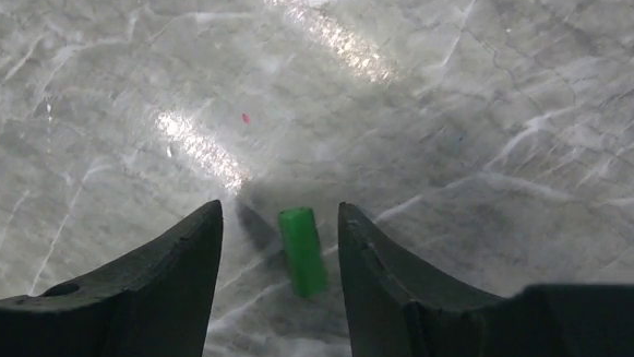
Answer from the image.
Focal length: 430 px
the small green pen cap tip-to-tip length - 0.033 m.
